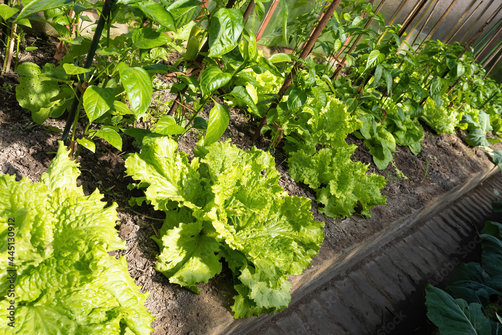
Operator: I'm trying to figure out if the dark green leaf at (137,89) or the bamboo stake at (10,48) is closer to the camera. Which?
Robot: the dark green leaf
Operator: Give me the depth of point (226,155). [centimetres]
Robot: 113.4 cm
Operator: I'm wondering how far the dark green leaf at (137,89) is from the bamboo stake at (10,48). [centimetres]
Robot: 59.5 cm
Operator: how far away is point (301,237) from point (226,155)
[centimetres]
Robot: 33.9 cm
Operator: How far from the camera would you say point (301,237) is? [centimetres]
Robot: 110.5 cm
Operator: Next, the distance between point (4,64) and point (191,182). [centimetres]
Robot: 66.3 cm
